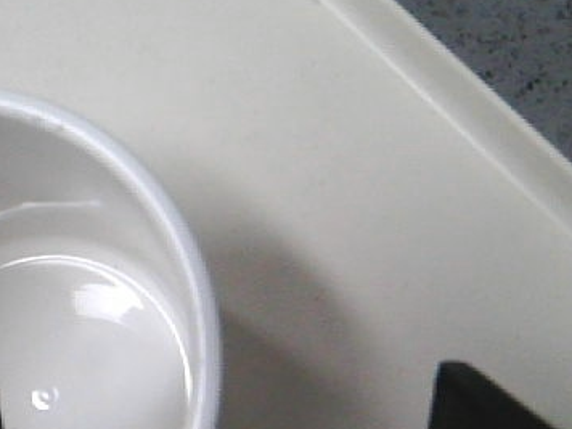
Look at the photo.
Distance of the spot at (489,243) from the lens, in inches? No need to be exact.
9 in

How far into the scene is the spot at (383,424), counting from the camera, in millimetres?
203 mm

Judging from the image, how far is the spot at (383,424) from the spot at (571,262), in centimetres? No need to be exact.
7 cm

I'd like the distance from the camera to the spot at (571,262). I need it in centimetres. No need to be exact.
22 cm

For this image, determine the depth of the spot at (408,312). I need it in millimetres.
212 mm

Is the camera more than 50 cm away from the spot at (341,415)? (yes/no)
No

